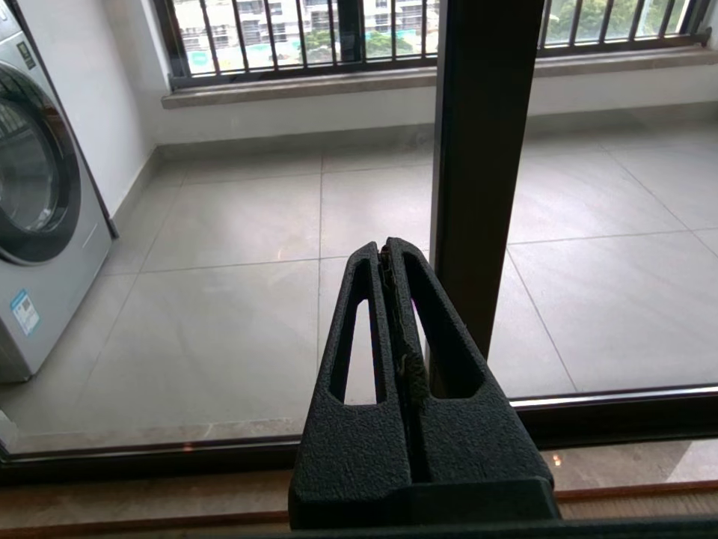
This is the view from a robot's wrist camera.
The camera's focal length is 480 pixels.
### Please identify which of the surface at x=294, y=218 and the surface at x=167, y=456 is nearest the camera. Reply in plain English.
The surface at x=167, y=456 is nearer the lens.

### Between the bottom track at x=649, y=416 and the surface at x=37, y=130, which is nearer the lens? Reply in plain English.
The bottom track at x=649, y=416 is the nearer one.

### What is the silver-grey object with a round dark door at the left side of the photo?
A front-loading washing machine

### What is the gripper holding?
The gripper's jaws are closed and don't appear to be holding anything.

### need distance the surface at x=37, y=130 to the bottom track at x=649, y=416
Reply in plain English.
Straight line: 1.69 m.

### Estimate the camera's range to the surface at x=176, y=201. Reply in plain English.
It's 1.87 m away.

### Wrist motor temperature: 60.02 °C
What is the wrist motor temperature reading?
60.02 °C

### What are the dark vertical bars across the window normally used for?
They are normally used to stop people from falling or climbing through the window.

